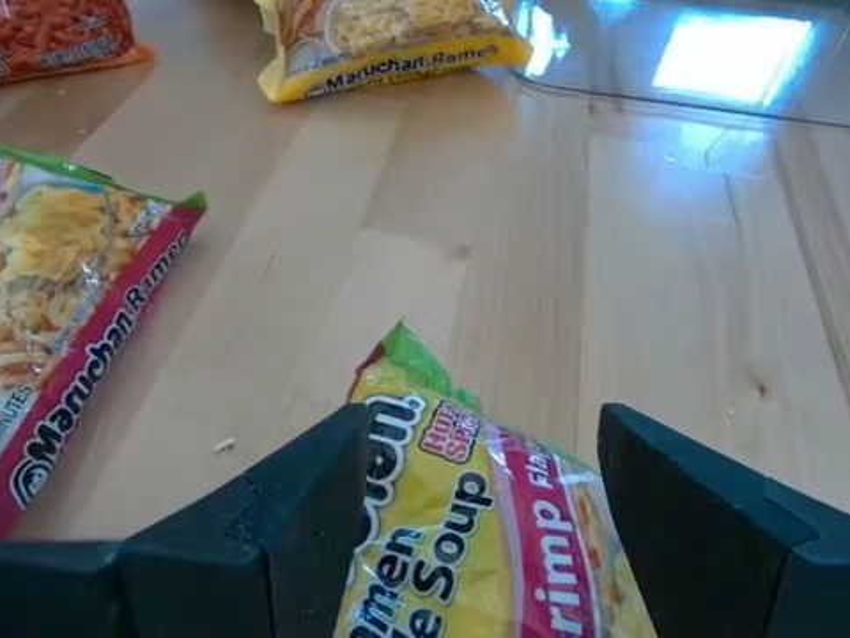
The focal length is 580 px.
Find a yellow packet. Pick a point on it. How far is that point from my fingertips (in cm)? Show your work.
Where the fingertips would meet: pixel (481, 425), depth ≈ 11.0 cm
Yellow packet: pixel (355, 43), depth ≈ 27.8 cm
Ahead = object depth - fingertip depth = 27.8 - 11.0 = 16.8 cm
Right of the fingertips ≈ -4.6 cm
Down from the fingertips ≈ -15.6 cm
Total distance = √(ahead² + right² + down²) = √(16.8² + (-4.6)² + (-15.6)²) = 23.4 cm
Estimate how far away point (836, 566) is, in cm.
5.2
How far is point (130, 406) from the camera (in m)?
0.186
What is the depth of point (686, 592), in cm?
7.5
